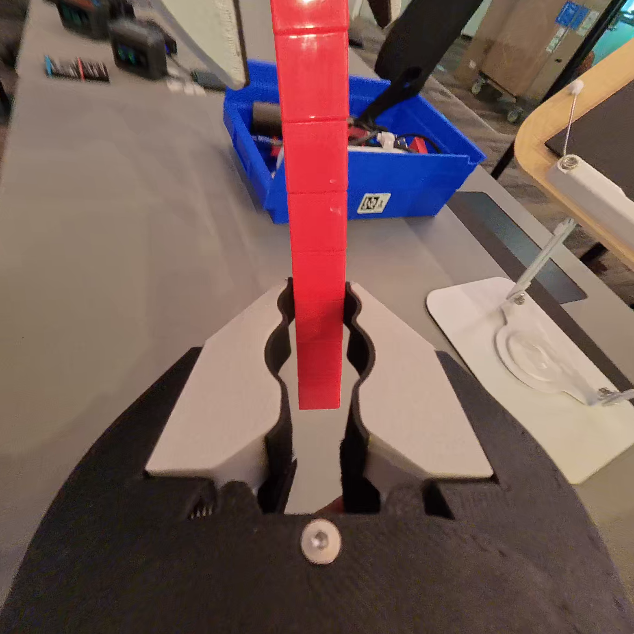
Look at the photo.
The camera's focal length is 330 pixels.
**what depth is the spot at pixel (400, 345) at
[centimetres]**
9.6

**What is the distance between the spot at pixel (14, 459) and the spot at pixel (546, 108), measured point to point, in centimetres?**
49.4

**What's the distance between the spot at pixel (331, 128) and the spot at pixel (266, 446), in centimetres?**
8.9

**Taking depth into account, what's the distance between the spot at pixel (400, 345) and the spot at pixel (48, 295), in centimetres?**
31.2

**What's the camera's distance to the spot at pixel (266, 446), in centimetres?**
6.9

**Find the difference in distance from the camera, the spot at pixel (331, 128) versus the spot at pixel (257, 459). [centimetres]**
2.9

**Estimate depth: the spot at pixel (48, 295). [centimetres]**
27.9

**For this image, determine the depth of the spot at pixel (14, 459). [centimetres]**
20.8

